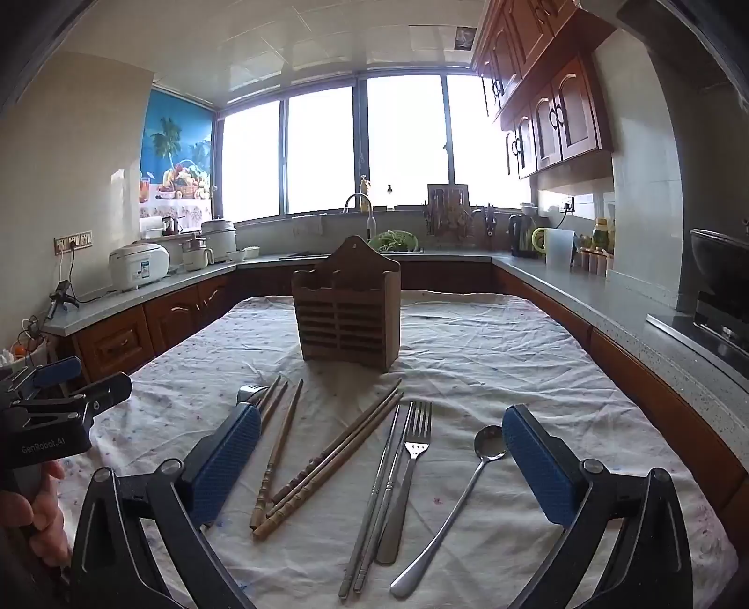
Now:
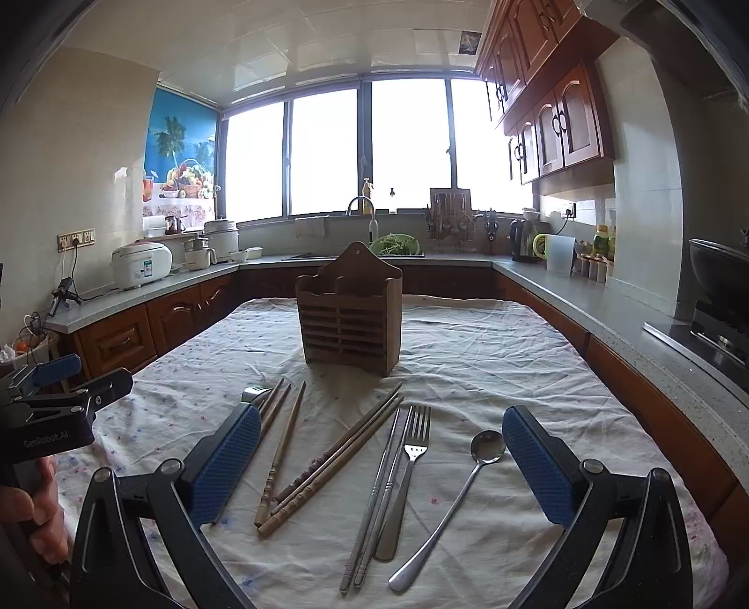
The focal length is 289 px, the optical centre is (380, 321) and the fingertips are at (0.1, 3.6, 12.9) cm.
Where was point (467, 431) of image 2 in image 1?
[471, 427]
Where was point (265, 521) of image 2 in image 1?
[261, 523]
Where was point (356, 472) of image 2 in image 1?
[356, 472]
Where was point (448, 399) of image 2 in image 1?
[450, 394]
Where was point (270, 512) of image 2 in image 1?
[265, 514]
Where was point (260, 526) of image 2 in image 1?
[255, 529]
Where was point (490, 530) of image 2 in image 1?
[497, 530]
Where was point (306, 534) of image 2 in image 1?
[304, 537]
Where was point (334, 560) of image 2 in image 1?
[333, 564]
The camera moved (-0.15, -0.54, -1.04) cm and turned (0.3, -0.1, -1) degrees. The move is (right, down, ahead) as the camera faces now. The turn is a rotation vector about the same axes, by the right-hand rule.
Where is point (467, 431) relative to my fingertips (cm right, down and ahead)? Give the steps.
In image 1: (471, 427)
Lens distortion: small
Corrected for the turn = (471, 427) rotated by (-0.3, 0.1, 1) degrees = (470, 430)
Shift in x = 470 − 467 = 3 px, too small to triangulate
Depth ≈ 28.4 cm
Right of the camera ≈ 9.4 cm
Down from the camera ≈ 11.9 cm
From the fingertips = (right, down, depth) − fingertips = (9.4, 11.9, 28.4) − (0.1, 3.6, 12.9) = (9.3, 8.3, 15.5) cm
Would closing now pinch that exact spot? no
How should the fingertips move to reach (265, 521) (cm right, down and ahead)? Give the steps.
In image 1: (261, 523)
Lens distortion: too large to triangulate
Depth ≈ 17.5 cm
Right of the camera ≈ -9.1 cm
Down from the camera ≈ 15.9 cm
From the fingertips = (right, down, depth) − fingertips = (-9.1, 15.9, 17.5) − (0.1, 3.6, 12.9) = (-9.2, 12.3, 4.6) cm
Would closing now pinch that exact spot? no
